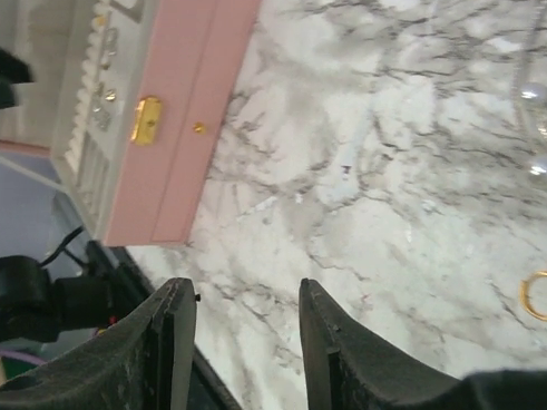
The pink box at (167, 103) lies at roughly 14.5 inches from the camera.
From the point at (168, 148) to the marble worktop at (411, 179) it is 8.1 inches.
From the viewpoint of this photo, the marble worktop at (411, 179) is 10.4 inches away.
